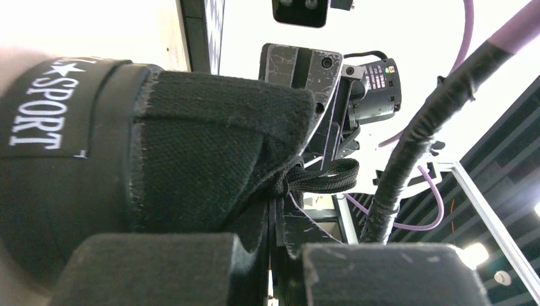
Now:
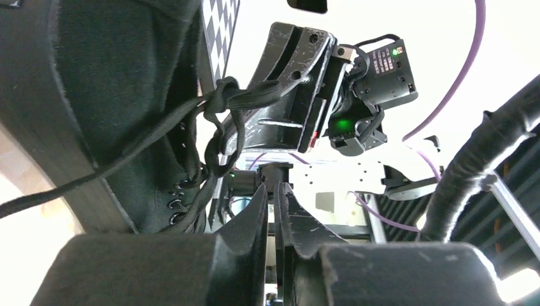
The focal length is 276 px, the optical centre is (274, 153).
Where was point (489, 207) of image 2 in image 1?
[447, 188]
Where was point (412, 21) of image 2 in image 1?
[399, 23]
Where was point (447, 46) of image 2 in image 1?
[431, 48]
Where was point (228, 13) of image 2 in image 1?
[220, 15]
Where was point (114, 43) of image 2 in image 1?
[211, 181]
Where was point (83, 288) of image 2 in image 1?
on the gripper
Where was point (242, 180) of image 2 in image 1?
hidden
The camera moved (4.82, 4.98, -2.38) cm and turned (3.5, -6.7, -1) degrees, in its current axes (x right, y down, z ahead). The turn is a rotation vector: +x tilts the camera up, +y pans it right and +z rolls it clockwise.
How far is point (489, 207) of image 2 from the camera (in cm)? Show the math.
Same point in image 1: (447, 188)
Lens distortion: small
Without the rotation = (447, 188) rotated by (-3.5, 6.7, 1) degrees = (497, 213)
Disparity in x = 497 - 489 = 8 px, too small to triangulate
Depth ≈ 248.0 cm
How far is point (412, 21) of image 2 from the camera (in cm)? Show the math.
Same point in image 1: (399, 23)
Lens distortion: small
Without the rotation = (399, 23) rotated by (-3.5, 6.7, 1) degrees = (438, 38)
Disparity in x = 438 - 412 = 26 px
Pixels from centre = 438 - 274 = 164 px
Depth = (focal length × move right - pixels from centre × move ahead) / disparity = (276 × 4.82 - 164 × (-2.38)) / 26 = (1330.32 - (-390.32)) / 26 = 1720.64 / 26 = 66.2 cm
